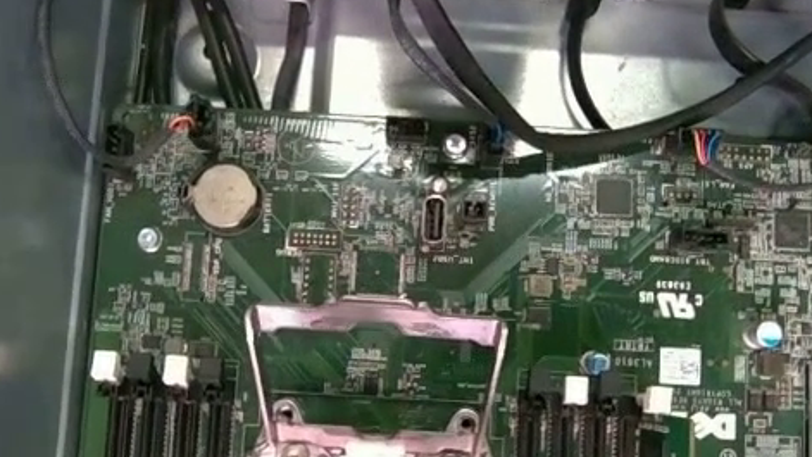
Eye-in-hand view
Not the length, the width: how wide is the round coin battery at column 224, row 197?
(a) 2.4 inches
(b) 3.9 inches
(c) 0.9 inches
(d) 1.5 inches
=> (c)
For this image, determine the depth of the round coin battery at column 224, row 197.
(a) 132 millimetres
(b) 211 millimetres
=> (b)
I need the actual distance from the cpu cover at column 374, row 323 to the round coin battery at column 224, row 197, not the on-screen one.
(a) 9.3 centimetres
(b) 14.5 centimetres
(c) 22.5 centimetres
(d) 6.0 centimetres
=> (d)
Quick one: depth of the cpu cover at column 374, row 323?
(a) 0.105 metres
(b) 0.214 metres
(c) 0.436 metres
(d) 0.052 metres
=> (b)
